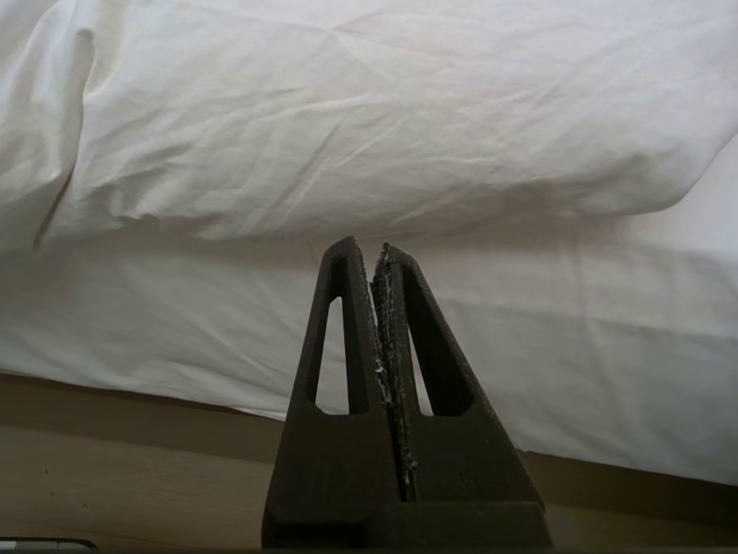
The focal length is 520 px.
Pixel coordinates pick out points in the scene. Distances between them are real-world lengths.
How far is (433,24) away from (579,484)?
0.618 m

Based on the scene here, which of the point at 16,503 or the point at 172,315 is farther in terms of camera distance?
the point at 16,503

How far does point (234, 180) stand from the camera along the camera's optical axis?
0.246 meters

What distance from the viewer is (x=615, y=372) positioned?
0.357 metres

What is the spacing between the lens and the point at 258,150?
238 mm

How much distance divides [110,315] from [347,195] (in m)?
0.252

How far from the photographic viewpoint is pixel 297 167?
0.794ft

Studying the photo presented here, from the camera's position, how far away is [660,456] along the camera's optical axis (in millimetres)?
401

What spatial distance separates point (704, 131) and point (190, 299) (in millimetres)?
317

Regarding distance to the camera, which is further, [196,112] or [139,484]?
[139,484]

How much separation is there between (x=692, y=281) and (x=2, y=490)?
0.852 m

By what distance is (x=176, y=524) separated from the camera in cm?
69.4

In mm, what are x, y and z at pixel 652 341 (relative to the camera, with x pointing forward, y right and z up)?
(334, 176, -40)

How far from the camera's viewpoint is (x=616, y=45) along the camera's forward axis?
0.229m

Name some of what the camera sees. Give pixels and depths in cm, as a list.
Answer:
- mattress (619, 344): 34.2 cm

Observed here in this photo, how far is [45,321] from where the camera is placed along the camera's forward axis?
410 millimetres

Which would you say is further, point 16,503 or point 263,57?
point 16,503

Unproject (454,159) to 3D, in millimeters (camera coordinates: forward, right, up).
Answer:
(240, 38, 54)
